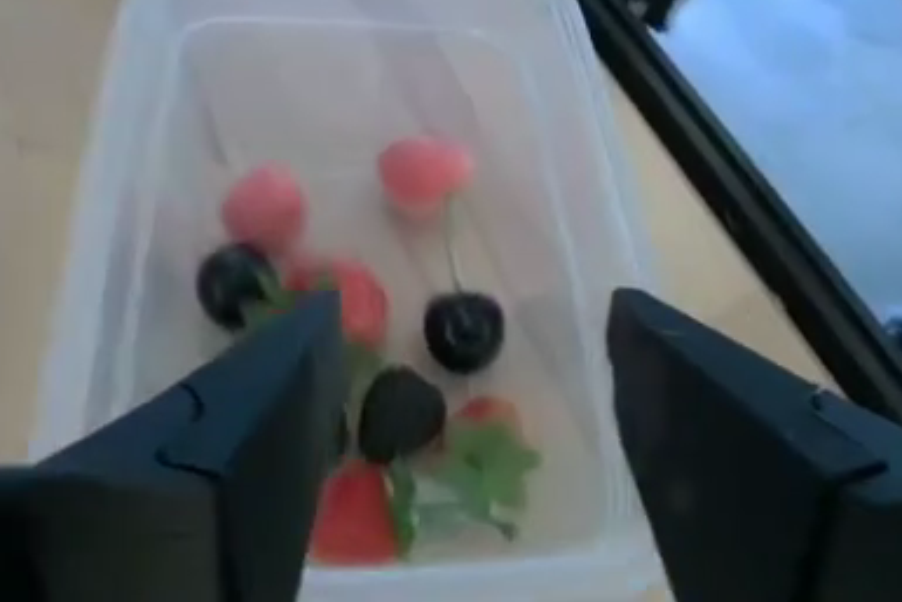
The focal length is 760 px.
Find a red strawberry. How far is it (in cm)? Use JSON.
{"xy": [265, 211], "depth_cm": 24.0}
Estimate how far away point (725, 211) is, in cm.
28.9
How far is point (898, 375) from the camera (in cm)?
25.3
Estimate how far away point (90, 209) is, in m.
0.155
